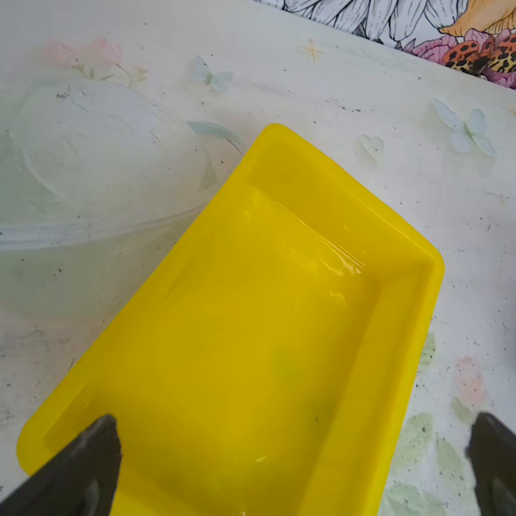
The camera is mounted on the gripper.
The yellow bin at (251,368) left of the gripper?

Yes

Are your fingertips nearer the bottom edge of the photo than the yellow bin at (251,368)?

Yes.

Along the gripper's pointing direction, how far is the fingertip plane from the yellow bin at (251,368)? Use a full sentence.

For the fingertips to be even with the yellow bin at (251,368), the arm must advance 0.133 metres.

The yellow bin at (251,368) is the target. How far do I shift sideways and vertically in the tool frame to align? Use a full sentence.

It's 0.037 metres left and 0.114 metres down in the gripper's frame.

